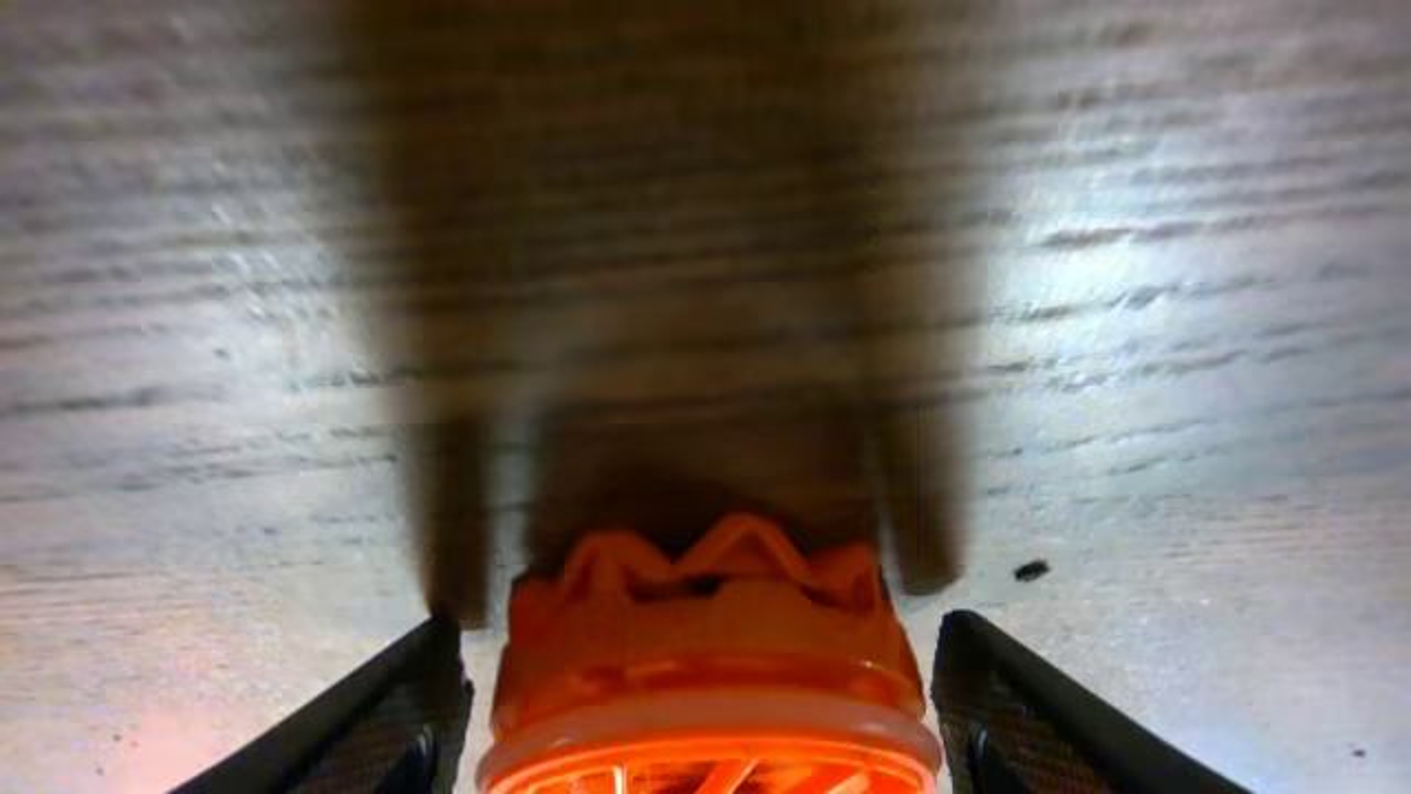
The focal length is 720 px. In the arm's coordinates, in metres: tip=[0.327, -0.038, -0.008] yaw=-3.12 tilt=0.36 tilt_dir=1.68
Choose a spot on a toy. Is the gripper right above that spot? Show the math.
Toy: pixel (706, 642)
Spot straight below the gripper: (701, 626)
Error right in the picture ≈ 0.001 m
Error up in the picture ≈ 0.028 m (measured parallel to the ground, though from here the point appears below the landing spot)
Picture right, in the arm's axes = (cos(yaw), sin(yaw)) = (cos(-3.12), sin(-3.12)) = (-1.000, -0.022)
Picture up, in the arm's axes = (-sin(yaw), cos(yaw)) = (0.022, -1.000)
Move = error right * picture right + error up * picture up = 0.001 * (-1.000, -0.022) + 0.028 * (0.022, -1.000) = (0.000, -0.028) m
Goal = tip + move = (0.327, -0.038) + (0.000, -0.028) = (0.327, -0.066) m
Distance to move = sqrt(0.000^2 + (-0.028)^2) = 0.028 m
Lined up (within 0.02 m)? 0.028 >= 0.02, so no
